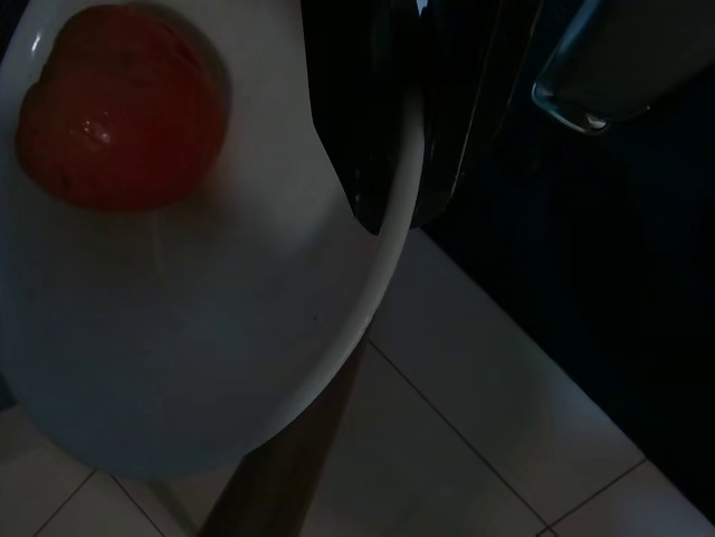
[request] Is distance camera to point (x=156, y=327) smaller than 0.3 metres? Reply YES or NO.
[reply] YES.
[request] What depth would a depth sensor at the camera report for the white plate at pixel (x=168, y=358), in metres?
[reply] Roughly 0.126 metres.
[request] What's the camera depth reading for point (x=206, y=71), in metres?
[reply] Roughly 0.130 metres.
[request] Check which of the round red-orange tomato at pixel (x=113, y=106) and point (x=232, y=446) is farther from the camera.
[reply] The round red-orange tomato at pixel (x=113, y=106).
